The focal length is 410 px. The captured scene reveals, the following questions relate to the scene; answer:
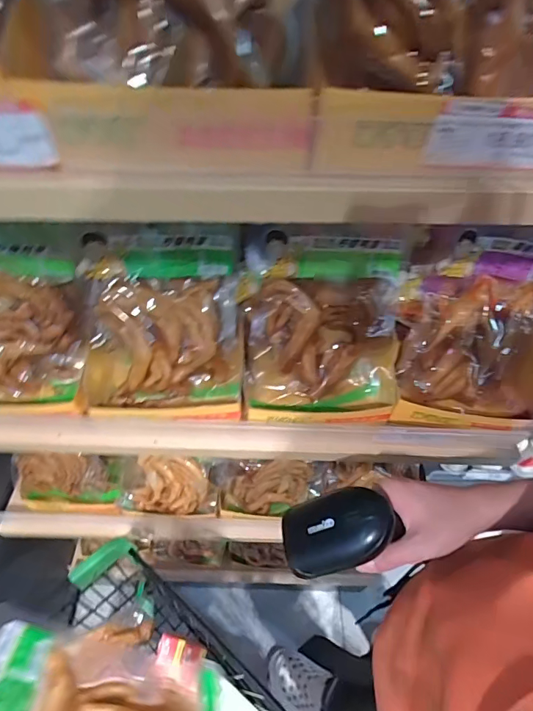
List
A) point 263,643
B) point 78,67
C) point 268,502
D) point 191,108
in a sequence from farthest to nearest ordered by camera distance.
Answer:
point 263,643
point 268,502
point 78,67
point 191,108

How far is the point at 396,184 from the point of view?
272 mm

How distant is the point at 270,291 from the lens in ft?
1.595

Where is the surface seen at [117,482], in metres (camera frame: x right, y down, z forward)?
(-0.275, 0.235, 0.759)

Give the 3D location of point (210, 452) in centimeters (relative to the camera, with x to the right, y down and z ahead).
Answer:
(-7.0, 12.1, 51.0)

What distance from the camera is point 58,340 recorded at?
0.517 m

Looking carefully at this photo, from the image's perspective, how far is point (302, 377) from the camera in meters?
0.531

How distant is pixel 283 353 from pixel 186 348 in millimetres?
120

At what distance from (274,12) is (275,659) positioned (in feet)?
4.214

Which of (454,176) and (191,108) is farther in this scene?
(454,176)

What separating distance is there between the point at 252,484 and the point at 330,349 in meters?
0.311

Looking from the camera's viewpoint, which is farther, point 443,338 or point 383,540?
point 443,338

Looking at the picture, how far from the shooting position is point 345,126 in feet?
0.816

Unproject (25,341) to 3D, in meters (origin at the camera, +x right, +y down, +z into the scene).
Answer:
(-0.297, -0.017, 0.507)

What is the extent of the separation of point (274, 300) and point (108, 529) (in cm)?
57.6

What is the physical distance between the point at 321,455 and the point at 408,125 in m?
0.374

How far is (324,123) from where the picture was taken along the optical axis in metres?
0.246

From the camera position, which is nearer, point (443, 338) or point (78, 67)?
point (78, 67)

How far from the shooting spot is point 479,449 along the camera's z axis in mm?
504

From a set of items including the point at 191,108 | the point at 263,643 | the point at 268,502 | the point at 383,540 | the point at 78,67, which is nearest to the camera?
the point at 191,108

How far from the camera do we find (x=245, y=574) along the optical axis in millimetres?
1091

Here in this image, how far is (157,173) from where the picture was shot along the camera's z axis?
0.859ft

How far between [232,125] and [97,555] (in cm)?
57.3
